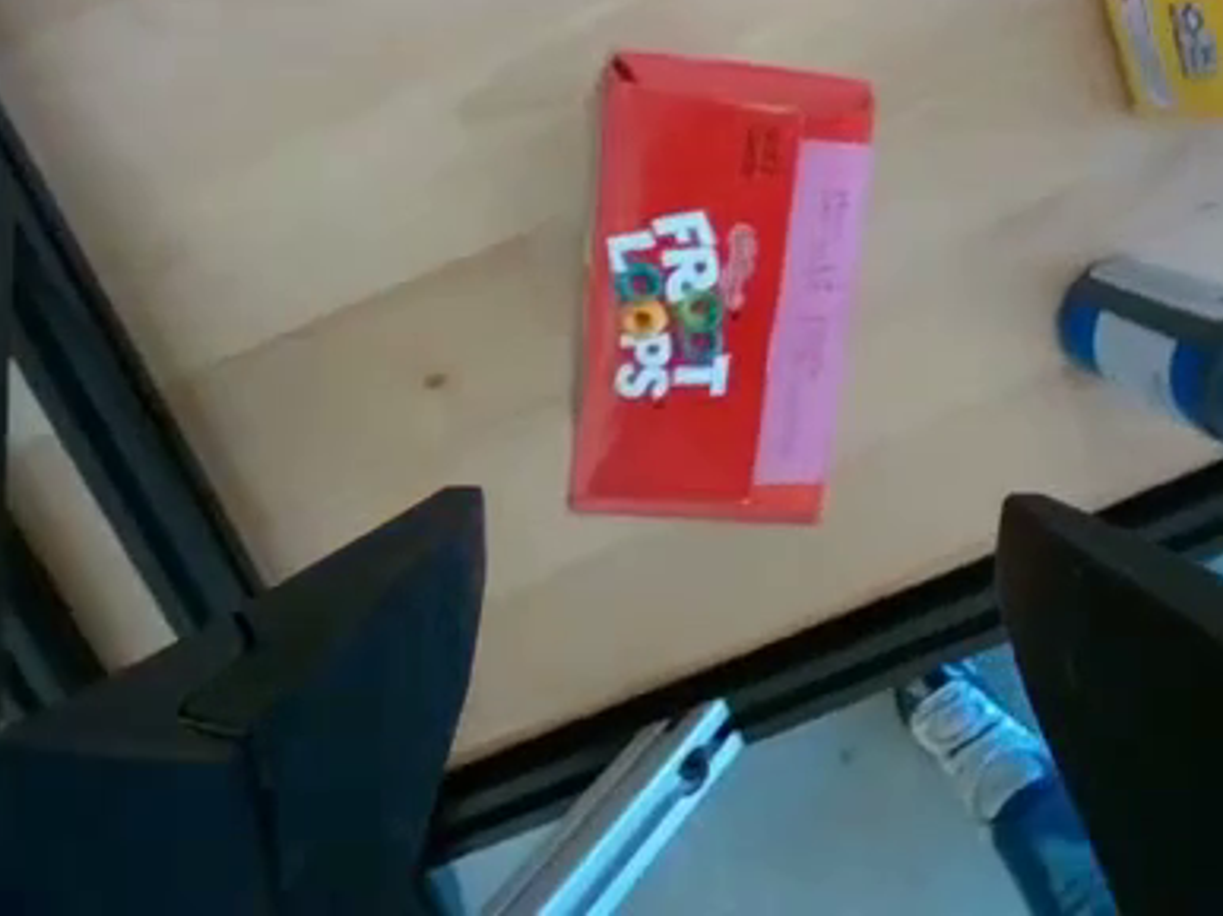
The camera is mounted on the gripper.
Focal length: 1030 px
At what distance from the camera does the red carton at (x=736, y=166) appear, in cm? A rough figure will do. The red carton at (x=736, y=166) sits about 15 centimeters away.
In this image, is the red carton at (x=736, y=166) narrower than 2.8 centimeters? No.
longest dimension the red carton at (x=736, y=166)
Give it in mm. close to 70 millimeters
